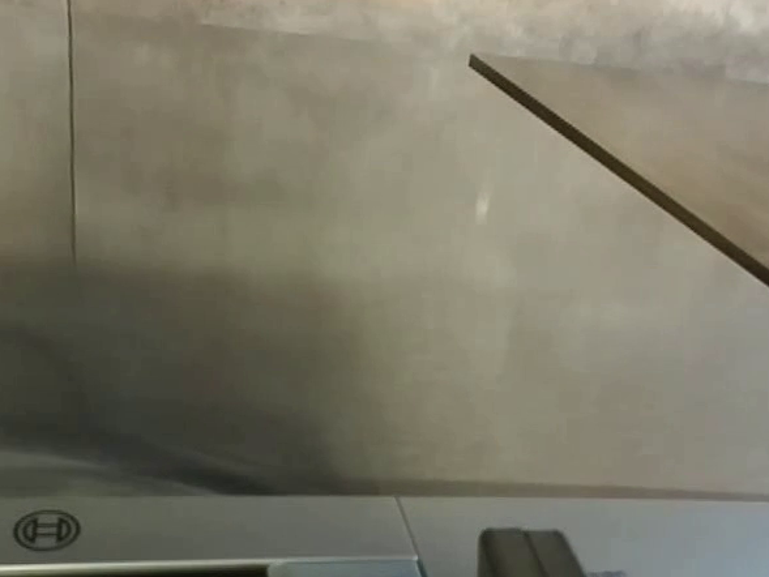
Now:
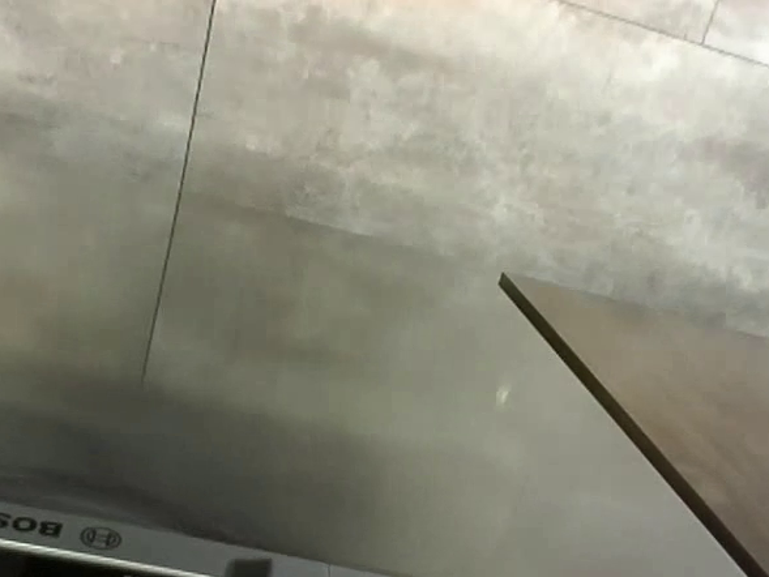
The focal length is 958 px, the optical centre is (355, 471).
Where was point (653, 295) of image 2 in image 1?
[641, 56]
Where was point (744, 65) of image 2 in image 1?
out of view
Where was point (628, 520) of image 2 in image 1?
[732, 337]
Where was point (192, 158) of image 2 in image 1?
out of view
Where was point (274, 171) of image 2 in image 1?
out of view
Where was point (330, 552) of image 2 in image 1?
[382, 464]
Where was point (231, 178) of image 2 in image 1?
out of view
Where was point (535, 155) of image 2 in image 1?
out of view
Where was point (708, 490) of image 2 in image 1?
out of view
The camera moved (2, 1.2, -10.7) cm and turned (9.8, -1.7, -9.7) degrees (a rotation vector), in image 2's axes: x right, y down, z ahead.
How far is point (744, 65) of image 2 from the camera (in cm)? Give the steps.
In image 1: out of view, so can't triangulate
Depth ≈ 94.0 cm
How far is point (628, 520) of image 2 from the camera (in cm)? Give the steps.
In image 1: (732, 337)
Lens distortion: small
Without the rotation = (732, 337) rotated by (-9.8, 1.7, 9.7) degrees = (767, 569)
Disparity in x = 767 - 628 = 139 px
Pixels from centre = 767 - 355 = 412 px
Depth = (focal length × move right - pixels from centre × move ahead) / disparity = (958 × 2 - 412 × (-10.7)) / 139 = (1916 - (-4408.4)) / 139 = 6324.4 / 139 = 45.5 cm
